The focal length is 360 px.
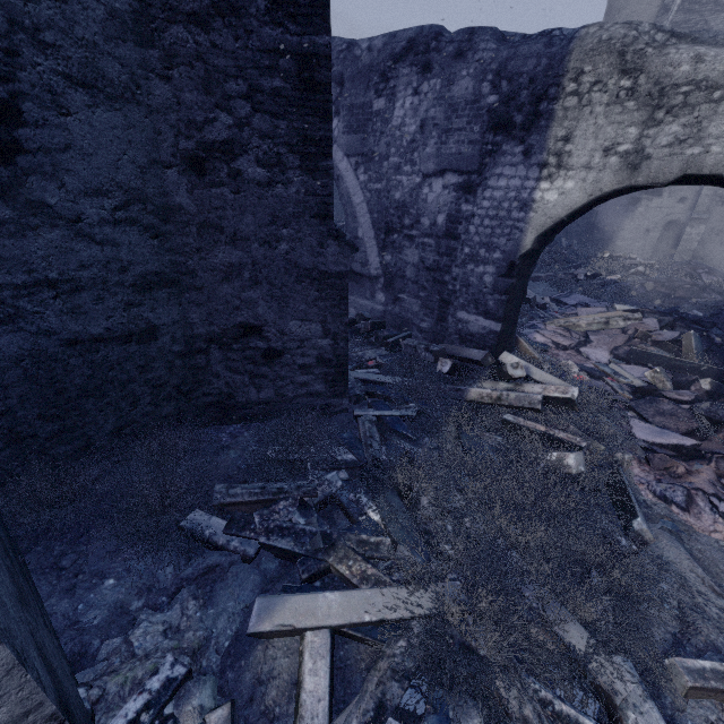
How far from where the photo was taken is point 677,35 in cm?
354

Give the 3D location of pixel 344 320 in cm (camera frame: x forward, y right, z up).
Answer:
(417, -20, 48)

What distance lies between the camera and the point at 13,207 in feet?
8.32

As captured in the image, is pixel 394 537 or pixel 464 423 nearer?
pixel 394 537

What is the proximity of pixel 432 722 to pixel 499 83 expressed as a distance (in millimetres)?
5999

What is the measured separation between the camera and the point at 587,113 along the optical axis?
3879 millimetres

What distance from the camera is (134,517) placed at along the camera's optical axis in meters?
2.95

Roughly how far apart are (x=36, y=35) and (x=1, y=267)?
60.6 inches

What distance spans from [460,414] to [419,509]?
4.44 ft

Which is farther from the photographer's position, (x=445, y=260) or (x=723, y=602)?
(x=445, y=260)

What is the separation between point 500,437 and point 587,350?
405cm

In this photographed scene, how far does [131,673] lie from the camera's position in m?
2.15

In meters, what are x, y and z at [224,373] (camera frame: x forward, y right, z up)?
(4.16, -1.58, -0.14)

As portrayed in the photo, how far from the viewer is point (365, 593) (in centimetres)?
256

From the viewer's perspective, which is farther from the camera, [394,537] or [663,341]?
[663,341]

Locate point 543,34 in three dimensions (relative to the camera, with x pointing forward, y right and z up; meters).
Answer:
(4.12, 2.07, 3.72)

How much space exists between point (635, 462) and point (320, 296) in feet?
13.5

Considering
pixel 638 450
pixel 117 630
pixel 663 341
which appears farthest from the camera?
pixel 663 341

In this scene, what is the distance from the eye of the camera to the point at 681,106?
3402mm

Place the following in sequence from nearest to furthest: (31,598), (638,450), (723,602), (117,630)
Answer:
1. (31,598)
2. (117,630)
3. (723,602)
4. (638,450)

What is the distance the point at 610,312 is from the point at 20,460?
32.4 feet

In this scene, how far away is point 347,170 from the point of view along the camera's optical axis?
6289 mm

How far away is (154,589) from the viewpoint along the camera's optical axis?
8.79 ft
